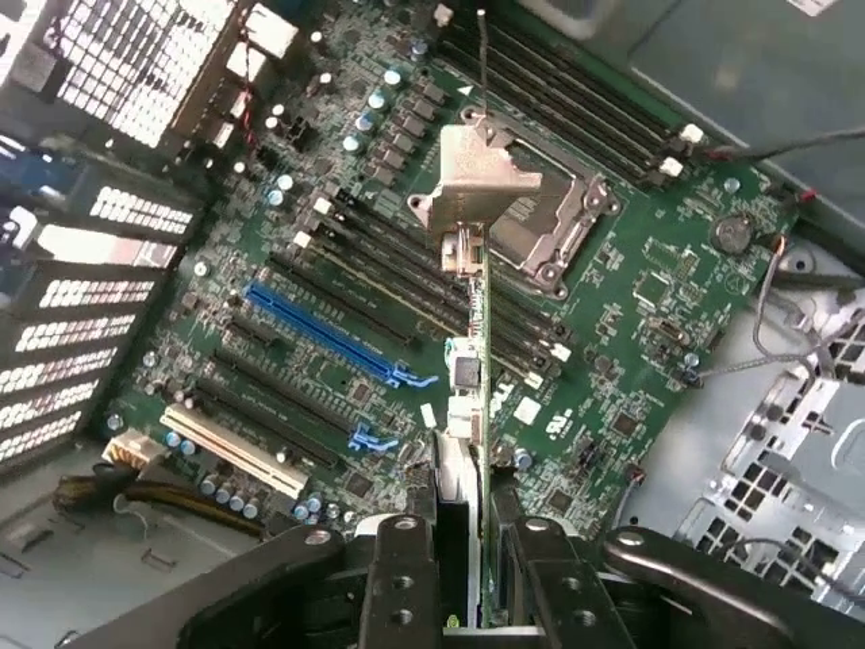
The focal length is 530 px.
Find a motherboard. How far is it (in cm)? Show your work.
Position in the image: (292, 375)
Edge pixels: (223, 181), (670, 412)
Apparent size = sqrt((670 - 223)^2 + (412 - 181)^2) = 503 px
Actual size ≈ 28.4 cm
Depth = focal length * actual size / apparent size = 530 * 28.4 / 503 = 29.9 cm
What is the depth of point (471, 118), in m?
0.291
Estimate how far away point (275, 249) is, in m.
0.293
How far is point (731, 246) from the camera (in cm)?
29.6
